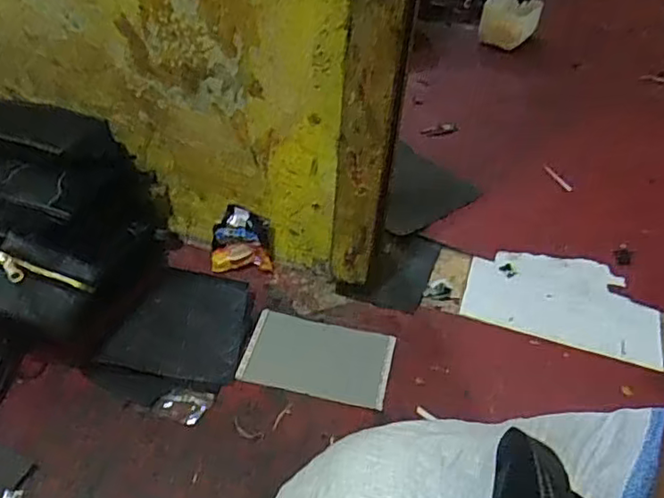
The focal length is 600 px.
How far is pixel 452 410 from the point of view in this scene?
82.1 cm

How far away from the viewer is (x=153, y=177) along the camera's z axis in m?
0.993

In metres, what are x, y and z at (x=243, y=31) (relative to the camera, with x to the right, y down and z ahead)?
(-0.116, -0.283, 0.784)

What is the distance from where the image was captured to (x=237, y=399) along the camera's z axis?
79.9 cm

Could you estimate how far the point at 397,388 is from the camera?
33.27 inches

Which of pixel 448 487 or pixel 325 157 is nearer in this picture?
pixel 448 487

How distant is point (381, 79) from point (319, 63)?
0.093 meters

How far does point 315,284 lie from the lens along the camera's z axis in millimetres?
997

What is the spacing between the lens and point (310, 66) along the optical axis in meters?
0.783

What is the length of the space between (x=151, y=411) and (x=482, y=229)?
0.675 meters

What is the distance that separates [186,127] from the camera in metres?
0.914

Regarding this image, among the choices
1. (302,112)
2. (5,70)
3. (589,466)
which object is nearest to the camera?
(589,466)

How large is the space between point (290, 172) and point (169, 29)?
25.8cm

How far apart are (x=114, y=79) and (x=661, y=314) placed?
0.953 metres

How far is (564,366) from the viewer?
35.95 inches

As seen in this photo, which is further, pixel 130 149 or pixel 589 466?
pixel 130 149

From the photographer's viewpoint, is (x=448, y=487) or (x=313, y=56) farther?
(x=313, y=56)

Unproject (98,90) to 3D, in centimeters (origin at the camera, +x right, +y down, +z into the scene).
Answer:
(-35.9, -24.4, 92.5)

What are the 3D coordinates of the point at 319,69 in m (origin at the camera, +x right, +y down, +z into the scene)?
(-0.016, -0.232, 0.780)

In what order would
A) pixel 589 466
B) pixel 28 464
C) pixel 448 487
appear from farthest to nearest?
pixel 28 464 > pixel 589 466 > pixel 448 487

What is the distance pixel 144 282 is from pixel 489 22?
139.6cm

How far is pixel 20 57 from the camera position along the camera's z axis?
3.055 ft

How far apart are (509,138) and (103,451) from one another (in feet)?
4.051
